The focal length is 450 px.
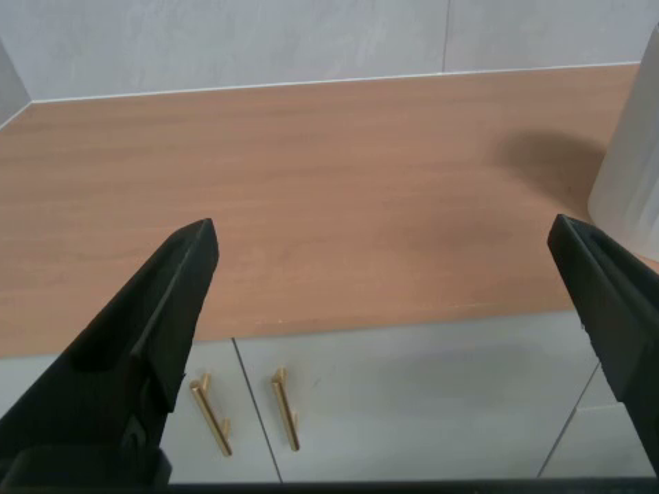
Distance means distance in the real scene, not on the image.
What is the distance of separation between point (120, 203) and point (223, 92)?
372 millimetres

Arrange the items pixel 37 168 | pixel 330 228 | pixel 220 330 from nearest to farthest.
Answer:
1. pixel 220 330
2. pixel 330 228
3. pixel 37 168

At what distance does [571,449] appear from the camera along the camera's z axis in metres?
0.685

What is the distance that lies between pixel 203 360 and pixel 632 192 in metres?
0.447

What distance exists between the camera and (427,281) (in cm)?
42.5

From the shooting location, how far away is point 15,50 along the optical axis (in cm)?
80.4

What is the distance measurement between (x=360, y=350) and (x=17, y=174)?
0.538 m

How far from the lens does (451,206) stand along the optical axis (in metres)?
0.523

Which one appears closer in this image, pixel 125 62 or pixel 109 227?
pixel 109 227

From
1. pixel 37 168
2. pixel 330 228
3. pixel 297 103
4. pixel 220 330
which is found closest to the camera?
pixel 220 330

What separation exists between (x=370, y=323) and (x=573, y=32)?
0.773 m

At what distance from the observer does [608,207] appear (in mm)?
450

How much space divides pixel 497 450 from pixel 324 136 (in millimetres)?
552

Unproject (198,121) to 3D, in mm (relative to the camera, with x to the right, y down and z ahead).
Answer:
(-215, -207, 745)

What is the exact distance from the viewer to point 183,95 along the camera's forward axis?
0.844 metres

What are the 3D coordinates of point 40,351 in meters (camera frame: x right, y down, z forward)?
(-0.248, 0.091, 0.391)

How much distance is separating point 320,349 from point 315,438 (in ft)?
0.712

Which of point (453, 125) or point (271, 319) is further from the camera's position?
point (453, 125)

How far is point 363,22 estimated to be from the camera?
798mm

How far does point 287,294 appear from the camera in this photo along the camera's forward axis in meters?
0.424

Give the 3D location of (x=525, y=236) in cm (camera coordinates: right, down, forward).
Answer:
(21.2, -1.1, 47.1)

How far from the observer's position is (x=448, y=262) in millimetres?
446

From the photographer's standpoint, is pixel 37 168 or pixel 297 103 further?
pixel 297 103
